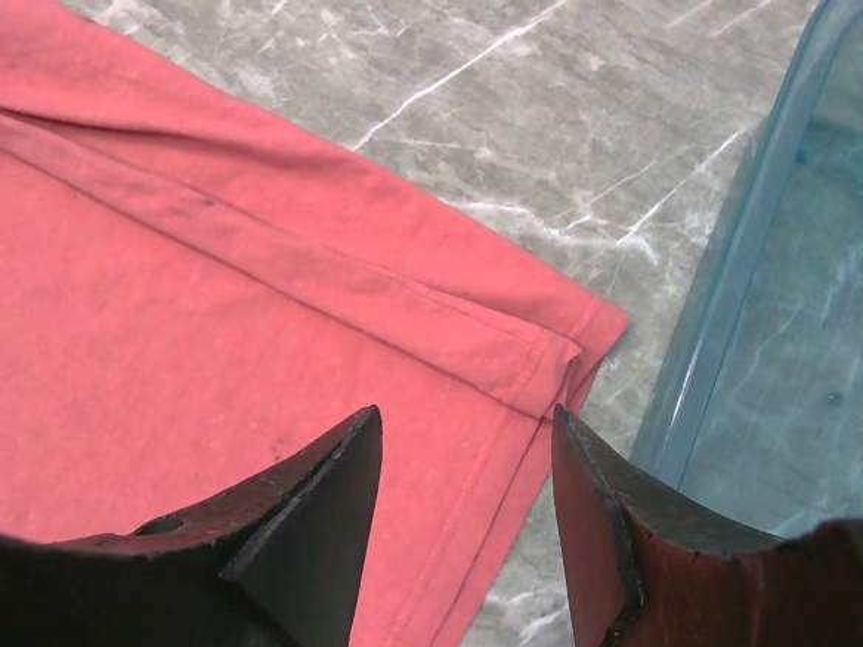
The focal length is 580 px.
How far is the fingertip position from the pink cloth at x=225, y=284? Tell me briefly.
166 mm.
